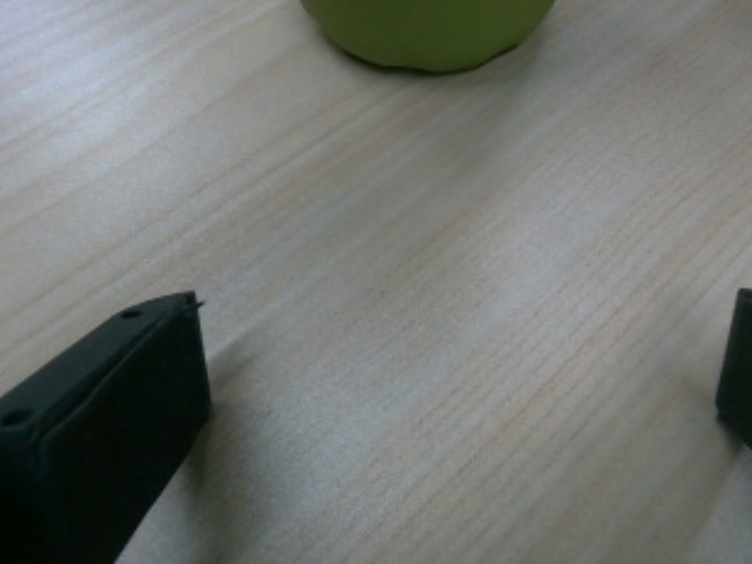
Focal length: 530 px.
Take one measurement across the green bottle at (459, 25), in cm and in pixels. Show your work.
True span ≈ 5.2 cm
Opposite edges: (321, 25), (535, 25)
Span in pixels = 535 - 321 = 214 px
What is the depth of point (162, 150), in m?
0.122
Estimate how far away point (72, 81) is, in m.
0.132
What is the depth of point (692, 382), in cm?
9.9
